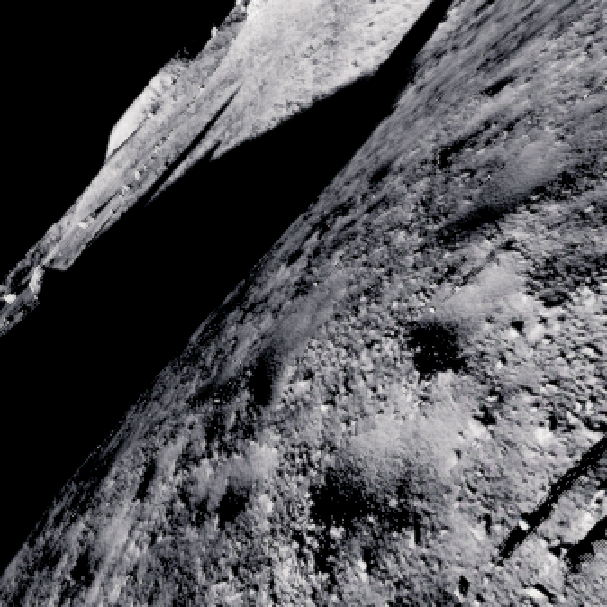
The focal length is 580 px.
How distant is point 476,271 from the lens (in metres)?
3.71

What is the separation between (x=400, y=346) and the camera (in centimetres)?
389

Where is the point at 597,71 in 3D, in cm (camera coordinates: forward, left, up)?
(441, -223, 179)

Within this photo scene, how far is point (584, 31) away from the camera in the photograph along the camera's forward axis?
5254 mm

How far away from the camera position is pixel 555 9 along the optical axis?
22.6 ft

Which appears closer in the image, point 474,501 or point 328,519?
point 474,501

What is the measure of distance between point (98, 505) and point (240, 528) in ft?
13.4

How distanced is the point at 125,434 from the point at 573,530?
8.32m

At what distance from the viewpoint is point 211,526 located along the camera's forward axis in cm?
447

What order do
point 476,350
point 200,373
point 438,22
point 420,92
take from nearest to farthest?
1. point 476,350
2. point 200,373
3. point 420,92
4. point 438,22

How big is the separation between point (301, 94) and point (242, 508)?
4159cm

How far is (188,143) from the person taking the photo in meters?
75.8

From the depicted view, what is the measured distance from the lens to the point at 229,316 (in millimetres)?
10439

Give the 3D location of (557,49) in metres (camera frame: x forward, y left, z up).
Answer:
(5.55, -2.46, 2.49)

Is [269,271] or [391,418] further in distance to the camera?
[269,271]

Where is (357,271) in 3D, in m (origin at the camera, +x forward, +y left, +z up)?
(5.69, -0.51, 0.35)

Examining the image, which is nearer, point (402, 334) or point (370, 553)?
point (370, 553)

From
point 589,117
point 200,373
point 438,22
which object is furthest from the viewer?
point 438,22

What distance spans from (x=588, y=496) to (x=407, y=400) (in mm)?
1297

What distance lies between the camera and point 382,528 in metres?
2.99

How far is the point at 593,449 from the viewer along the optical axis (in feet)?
7.62

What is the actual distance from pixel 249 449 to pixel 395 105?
54.6 ft

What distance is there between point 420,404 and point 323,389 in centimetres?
119
